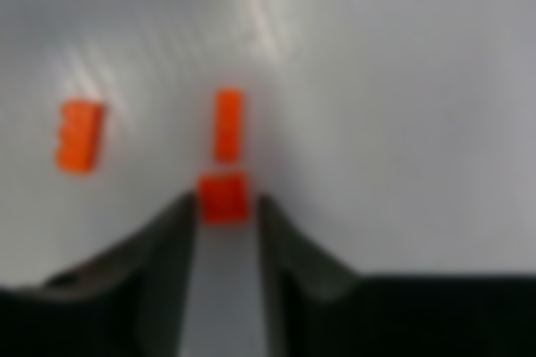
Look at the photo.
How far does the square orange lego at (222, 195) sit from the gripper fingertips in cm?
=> 0.4 cm
